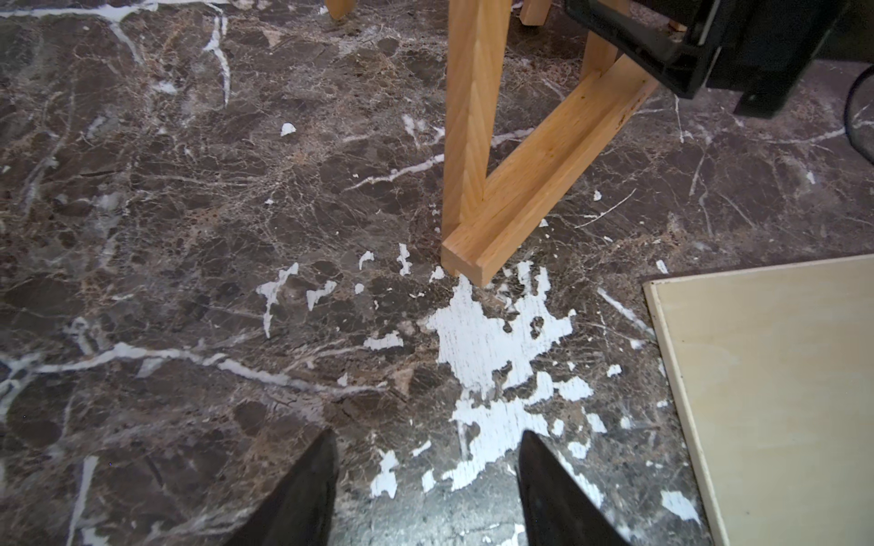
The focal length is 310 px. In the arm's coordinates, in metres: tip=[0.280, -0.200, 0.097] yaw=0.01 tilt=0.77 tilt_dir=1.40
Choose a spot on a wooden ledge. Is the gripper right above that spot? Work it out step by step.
Wooden ledge: at (532, 179)
Where the gripper would land: (401, 408)
Offset right in the image: about 0.064 m
Offset up in the image: about 0.113 m
Image right, in the arm's axes = (cos(yaw), sin(yaw)) = (cos(0.01), sin(0.01)) = (1.000, 0.010)
Image up, in the arm's axes = (-sin(yaw), cos(yaw)) = (-0.010, 1.000)
Move = offset right * image right + offset up * image up = 0.064 * (1.000, 0.010) + 0.113 * (-0.010, 1.000) = (0.063, 0.114) m
Target = tip + move = (0.280, -0.200) + (0.063, 0.114) = (0.343, -0.086) m
Distance to move = sqrt(0.063^2 + 0.114^2) = 0.130 m
Lined up (within 0.02 m)? 0.130 >= 0.02, so no
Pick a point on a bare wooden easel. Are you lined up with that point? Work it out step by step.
Bare wooden easel: at (496, 207)
Where the gripper would land: (401, 408)
Offset right in the image: about 0.044 m
Offset up in the image: about 0.098 m
Image right, in the arm's axes = (cos(yaw), sin(yaw)) = (cos(0.01), sin(0.01)) = (1.000, 0.010)
Image up, in the arm's axes = (-sin(yaw), cos(yaw)) = (-0.010, 1.000)
Move = offset right * image right + offset up * image up = 0.044 * (1.000, 0.010) + 0.098 * (-0.010, 1.000) = (0.043, 0.098) m
Target = tip + move = (0.280, -0.200) + (0.043, 0.098) = (0.323, -0.102) m
Distance to move = sqrt(0.043^2 + 0.098^2) = 0.107 m
Lined up (within 0.02 m)? 0.107 >= 0.02, so no
